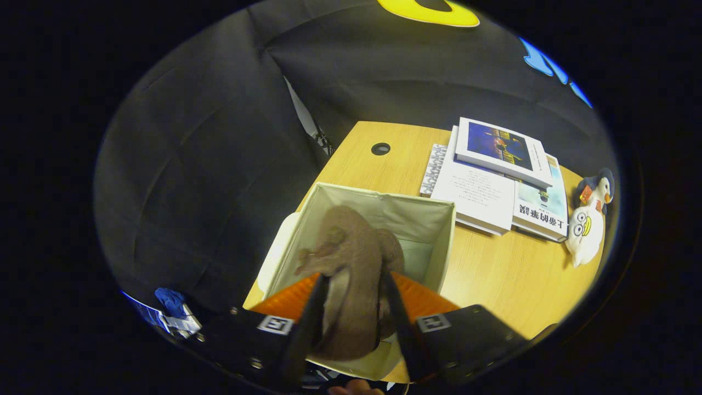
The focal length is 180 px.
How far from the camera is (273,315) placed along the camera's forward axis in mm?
69

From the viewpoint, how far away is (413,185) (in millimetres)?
422

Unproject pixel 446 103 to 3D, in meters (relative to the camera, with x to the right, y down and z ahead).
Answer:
(0.295, -0.377, 0.445)

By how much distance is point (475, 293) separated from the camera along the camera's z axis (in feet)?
0.811

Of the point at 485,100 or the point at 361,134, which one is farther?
the point at 361,134

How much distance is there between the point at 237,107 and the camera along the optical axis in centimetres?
49.4

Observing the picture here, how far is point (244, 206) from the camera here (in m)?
0.699

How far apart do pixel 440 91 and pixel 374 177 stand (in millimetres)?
399

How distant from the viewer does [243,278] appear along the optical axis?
2.440 feet

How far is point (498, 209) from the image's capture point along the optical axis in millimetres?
249

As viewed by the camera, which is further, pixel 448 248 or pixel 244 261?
pixel 244 261

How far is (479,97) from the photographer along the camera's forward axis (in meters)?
0.356

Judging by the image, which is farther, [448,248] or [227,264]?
[227,264]

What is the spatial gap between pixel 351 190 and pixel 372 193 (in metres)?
0.030

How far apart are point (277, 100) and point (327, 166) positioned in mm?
472

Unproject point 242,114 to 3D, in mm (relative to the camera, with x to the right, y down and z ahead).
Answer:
(-457, -416, 528)

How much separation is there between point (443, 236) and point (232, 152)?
76.4 centimetres

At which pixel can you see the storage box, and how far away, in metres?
(433, 219), 0.235 metres

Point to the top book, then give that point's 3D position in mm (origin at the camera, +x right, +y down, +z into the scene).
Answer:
[502,151], at (309, -130, 272)

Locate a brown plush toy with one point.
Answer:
(351, 263)

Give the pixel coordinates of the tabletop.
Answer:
[504, 274]
